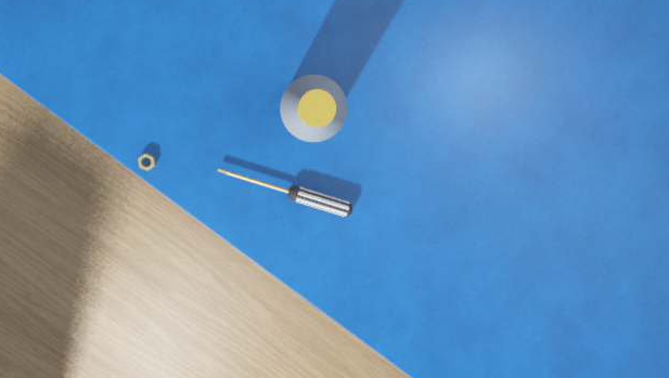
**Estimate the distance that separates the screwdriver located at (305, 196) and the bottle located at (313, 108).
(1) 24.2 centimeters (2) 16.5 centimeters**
2

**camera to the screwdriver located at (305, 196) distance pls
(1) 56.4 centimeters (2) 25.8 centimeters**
1

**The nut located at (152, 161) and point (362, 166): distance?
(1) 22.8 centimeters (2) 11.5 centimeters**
1

